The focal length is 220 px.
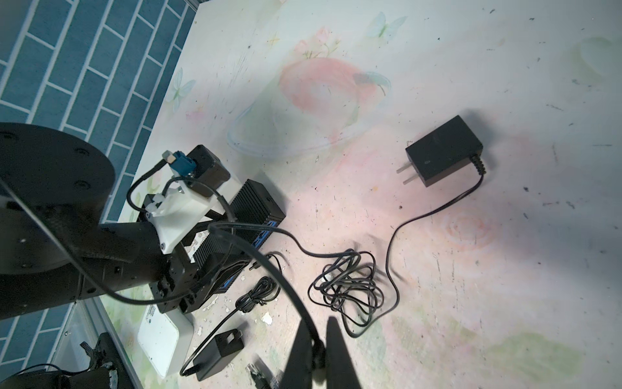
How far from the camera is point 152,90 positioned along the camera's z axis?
1.878 ft

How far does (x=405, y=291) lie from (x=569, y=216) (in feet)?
0.428

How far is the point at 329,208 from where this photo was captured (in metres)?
0.257

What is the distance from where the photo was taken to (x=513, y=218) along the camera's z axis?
175mm

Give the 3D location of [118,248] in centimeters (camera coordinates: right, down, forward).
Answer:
(-15.9, 3.3, 17.5)

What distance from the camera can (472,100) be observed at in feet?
0.676

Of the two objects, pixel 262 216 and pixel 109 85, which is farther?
pixel 109 85

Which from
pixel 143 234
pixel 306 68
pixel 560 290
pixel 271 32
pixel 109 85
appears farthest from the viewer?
pixel 109 85

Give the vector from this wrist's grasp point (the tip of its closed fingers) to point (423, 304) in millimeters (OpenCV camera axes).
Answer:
(95, 33, 99)

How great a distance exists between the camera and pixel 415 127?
0.227 meters

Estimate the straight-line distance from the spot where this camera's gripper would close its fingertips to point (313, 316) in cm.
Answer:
16.1

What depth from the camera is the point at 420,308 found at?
19.4 cm

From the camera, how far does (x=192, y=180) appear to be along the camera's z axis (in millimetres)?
199

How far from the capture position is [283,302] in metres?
0.263

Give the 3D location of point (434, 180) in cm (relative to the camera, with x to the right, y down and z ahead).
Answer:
(10.7, -2.0, 19.8)

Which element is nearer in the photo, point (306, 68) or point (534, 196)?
point (534, 196)

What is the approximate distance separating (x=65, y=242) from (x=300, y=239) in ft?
0.627

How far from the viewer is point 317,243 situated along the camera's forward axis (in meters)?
0.256

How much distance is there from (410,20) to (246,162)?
276mm

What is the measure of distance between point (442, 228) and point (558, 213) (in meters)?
0.077

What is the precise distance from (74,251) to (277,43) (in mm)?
372

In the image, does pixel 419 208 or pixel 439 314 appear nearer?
pixel 439 314

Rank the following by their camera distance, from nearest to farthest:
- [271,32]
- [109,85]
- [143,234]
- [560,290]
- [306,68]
[560,290]
[143,234]
[306,68]
[271,32]
[109,85]

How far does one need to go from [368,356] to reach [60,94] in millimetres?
718

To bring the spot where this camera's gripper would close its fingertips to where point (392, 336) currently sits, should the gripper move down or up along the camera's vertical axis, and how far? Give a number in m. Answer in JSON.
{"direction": "down", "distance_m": 0.063}

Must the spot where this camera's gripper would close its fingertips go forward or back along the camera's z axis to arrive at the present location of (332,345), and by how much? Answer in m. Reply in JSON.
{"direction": "back", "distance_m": 0.019}

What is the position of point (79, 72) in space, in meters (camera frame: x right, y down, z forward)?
(-0.503, -0.261, 0.465)
